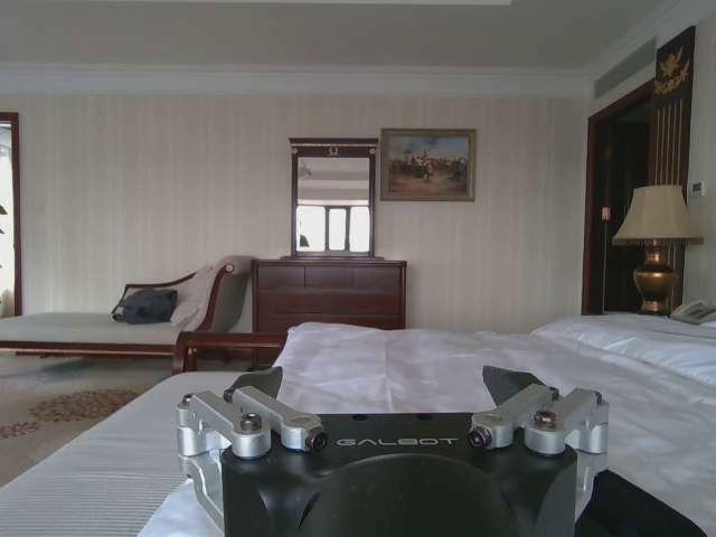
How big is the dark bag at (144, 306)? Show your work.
True size: about 47.4 cm
Edge pixels: (115, 306), (175, 306)
Size in the image = 175 - 115 = 60 px
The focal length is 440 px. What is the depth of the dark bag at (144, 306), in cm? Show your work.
Distance = focal length * true size / size in the image = 440 * 47.4 / 60 = 347.6 cm
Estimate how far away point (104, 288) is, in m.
3.764
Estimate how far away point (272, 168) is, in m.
3.730
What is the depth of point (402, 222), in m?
3.757
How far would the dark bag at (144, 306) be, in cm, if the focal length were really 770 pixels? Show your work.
Distance = focal length * true size / size in the image = 770 * 47.4 / 60 = 608.3 cm
